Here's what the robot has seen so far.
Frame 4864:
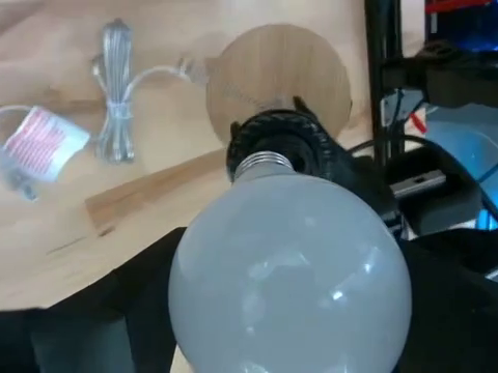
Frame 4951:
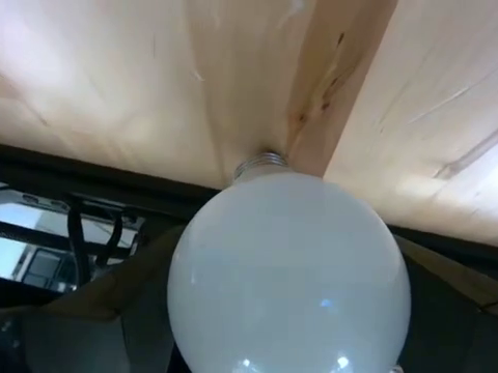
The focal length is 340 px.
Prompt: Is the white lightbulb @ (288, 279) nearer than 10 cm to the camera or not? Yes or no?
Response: Yes

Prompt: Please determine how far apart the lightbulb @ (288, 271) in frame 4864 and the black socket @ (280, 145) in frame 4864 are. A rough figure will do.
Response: approx 12 cm

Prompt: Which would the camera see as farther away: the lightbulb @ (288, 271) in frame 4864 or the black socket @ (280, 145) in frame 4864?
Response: The black socket is farther.

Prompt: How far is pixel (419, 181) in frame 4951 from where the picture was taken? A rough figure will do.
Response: 14 cm or so.

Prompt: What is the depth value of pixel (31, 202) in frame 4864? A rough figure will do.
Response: Its depth is about 33 cm.

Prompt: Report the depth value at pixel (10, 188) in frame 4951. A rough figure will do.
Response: Depth: 20 cm.

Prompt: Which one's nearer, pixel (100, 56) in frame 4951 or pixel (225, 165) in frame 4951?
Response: Pixel (100, 56) in frame 4951, by the look of it.

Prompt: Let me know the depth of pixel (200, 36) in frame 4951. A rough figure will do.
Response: I'd say 10 cm.

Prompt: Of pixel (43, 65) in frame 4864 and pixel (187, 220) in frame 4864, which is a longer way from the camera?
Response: Pixel (187, 220) in frame 4864 lies farther out.

